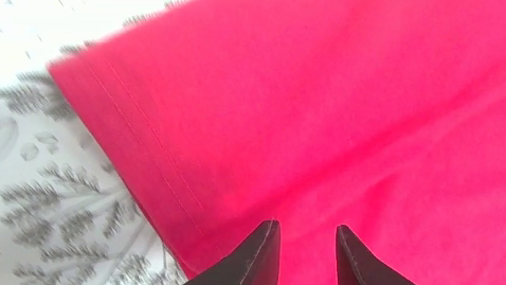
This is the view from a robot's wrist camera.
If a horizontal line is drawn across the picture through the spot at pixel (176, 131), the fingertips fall below it.
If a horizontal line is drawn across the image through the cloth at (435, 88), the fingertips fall below it.
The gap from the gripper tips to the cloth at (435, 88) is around 117 millimetres.
